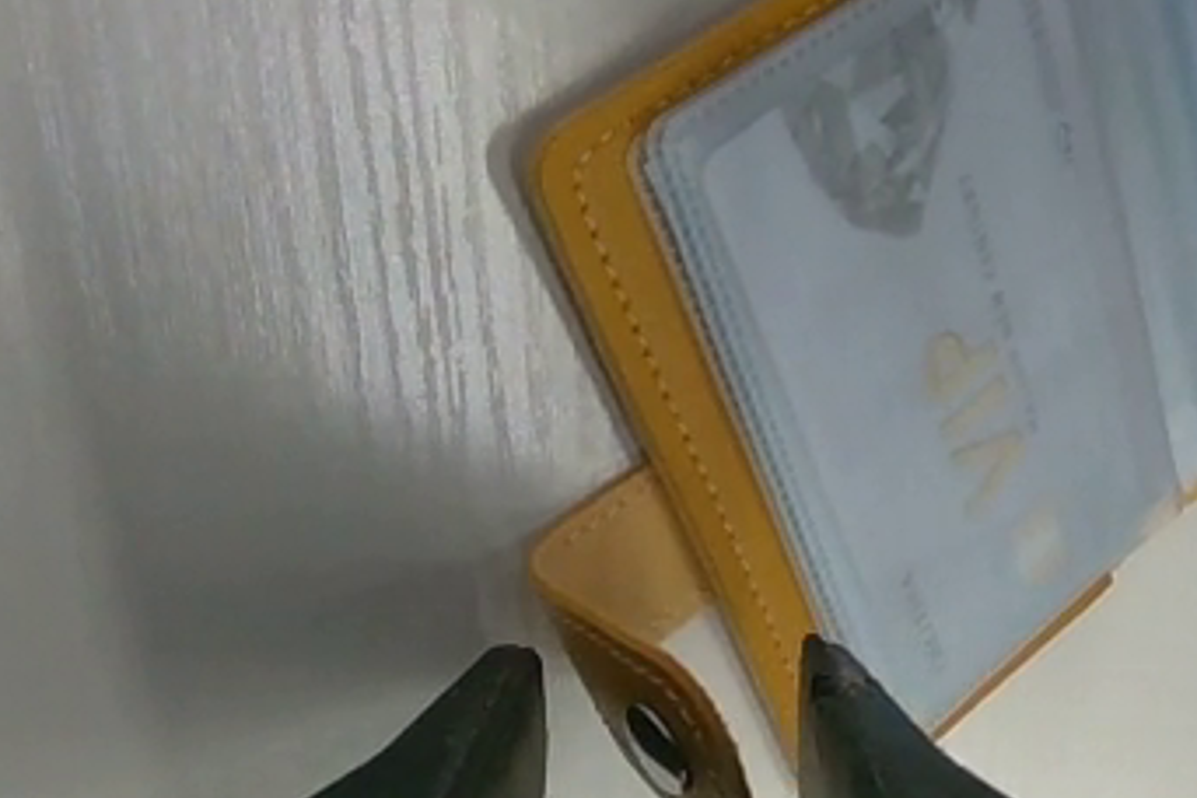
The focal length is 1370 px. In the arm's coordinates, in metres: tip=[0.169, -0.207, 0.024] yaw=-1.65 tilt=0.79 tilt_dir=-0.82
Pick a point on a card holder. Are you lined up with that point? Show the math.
Card holder: pixel (971, 253)
Where the gripper would land if lowered vertically: (613, 644)
Offset right in the picture: about 0.047 m
Offset up in the picture: about 0.042 m
Picture right, in the arm's axes = (cos(yaw), sin(yaw)) = (cos(-1.65), sin(-1.65)) = (-0.079, -0.997)
Picture up, in the arm's axes = (-sin(yaw), cos(yaw)) = (0.997, -0.079)
Move = offset right * picture right + offset up * picture up = 0.047 * (-0.079, -0.997) + 0.042 * (0.997, -0.079) = (0.038, -0.050) m
New position = tip + move = (0.169, -0.207) + (0.038, -0.050) = (0.207, -0.257) m
Length of the move = sqrt(0.038^2 + (-0.050)^2) = 0.063 m
Lined up (within 0.02 m)? 0.063 >= 0.02, so no
